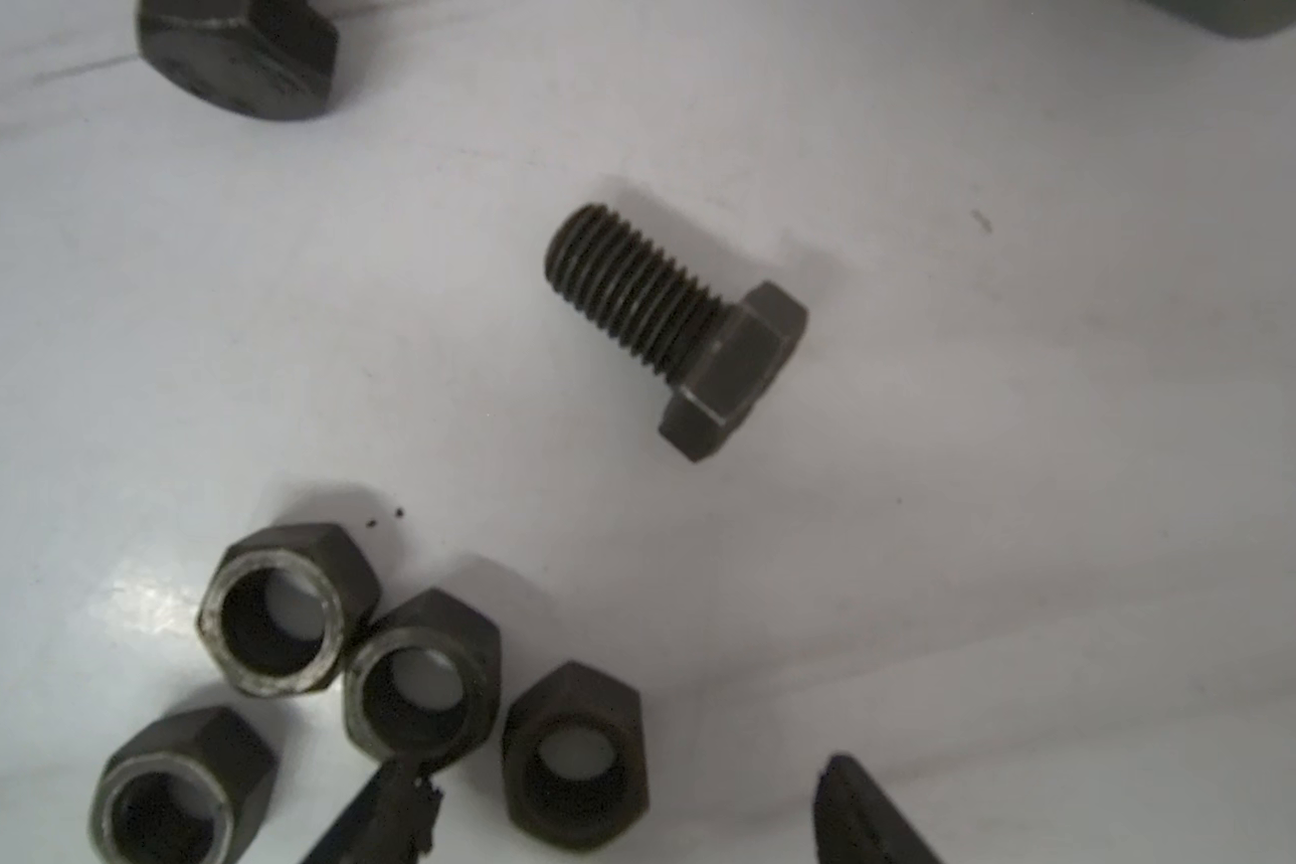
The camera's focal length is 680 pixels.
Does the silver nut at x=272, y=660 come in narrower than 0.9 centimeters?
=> nope
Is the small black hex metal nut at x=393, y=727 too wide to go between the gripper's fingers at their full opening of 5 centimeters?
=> nope
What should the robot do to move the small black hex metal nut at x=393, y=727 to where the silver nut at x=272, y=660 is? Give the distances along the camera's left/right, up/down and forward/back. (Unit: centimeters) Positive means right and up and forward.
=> [-1.8, 0.9, 0.0]
